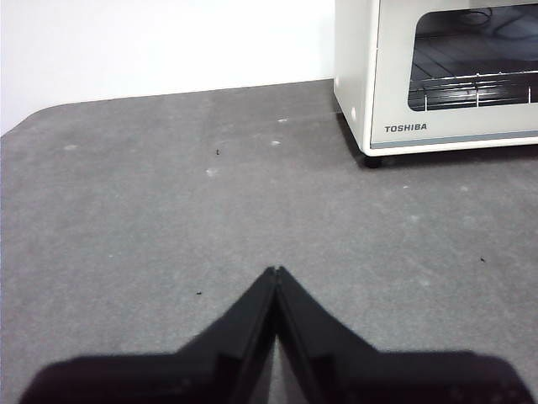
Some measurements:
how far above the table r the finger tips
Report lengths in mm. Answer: 116
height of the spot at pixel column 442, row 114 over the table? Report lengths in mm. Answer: 62
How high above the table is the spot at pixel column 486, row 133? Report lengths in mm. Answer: 39
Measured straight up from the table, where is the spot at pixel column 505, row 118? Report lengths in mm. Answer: 53
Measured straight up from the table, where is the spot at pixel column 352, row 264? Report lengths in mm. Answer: 0
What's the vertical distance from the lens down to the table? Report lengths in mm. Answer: 209
